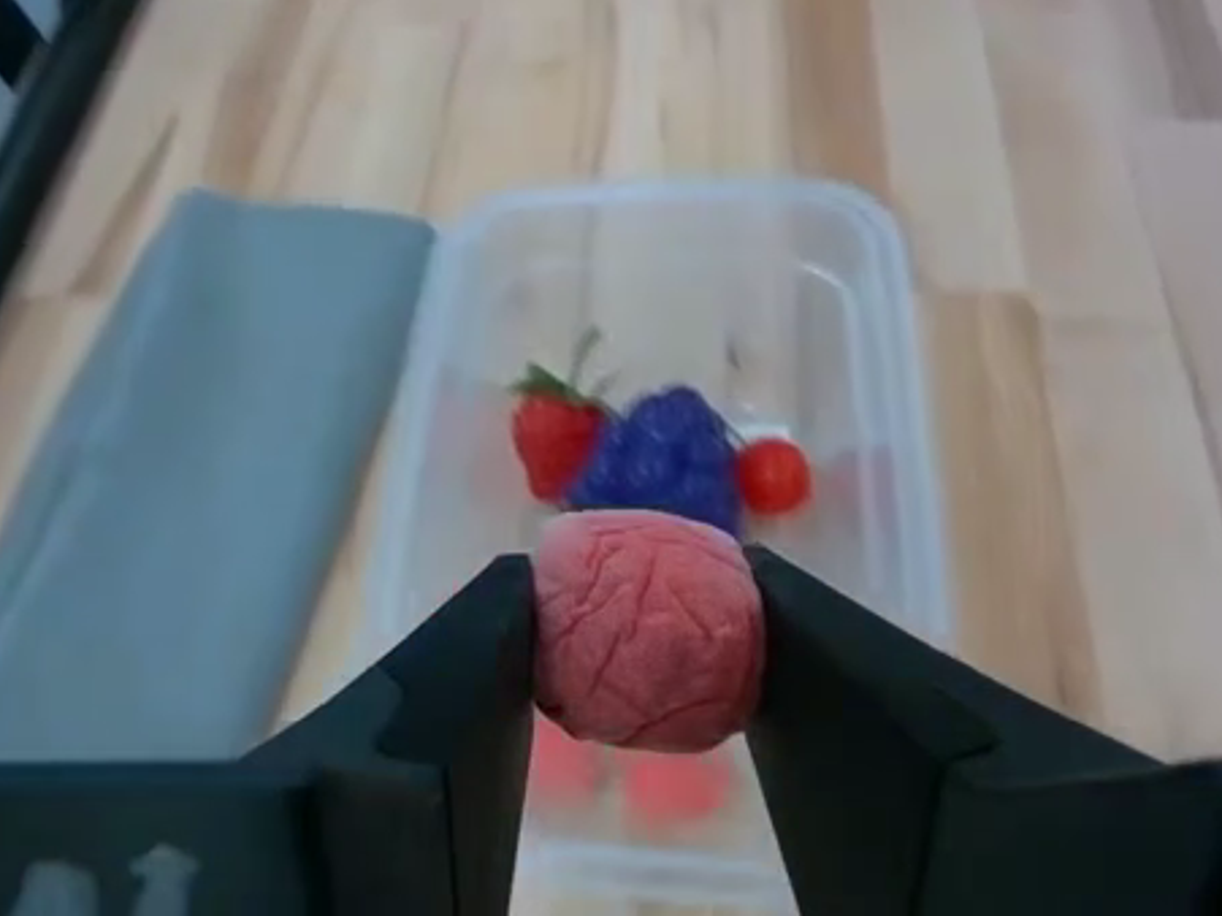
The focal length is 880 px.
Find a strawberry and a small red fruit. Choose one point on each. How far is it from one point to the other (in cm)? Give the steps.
Strawberry: at (559, 415), depth ≈ 26.9 cm
Small red fruit: at (770, 459), depth ≈ 26.4 cm
Offset across the image ≈ 6.5 cm
Depth offset = 26.9 − 26.4 = 0.5 cm
Total distance = √(offset across the image² + depth offset²) = √(6.5² + 0.5²) = 6.5 cm
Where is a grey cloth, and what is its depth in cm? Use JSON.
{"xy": [115, 646], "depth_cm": 27.2}
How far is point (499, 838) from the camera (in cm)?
7.6
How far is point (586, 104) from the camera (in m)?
0.374
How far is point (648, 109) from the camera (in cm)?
36.8
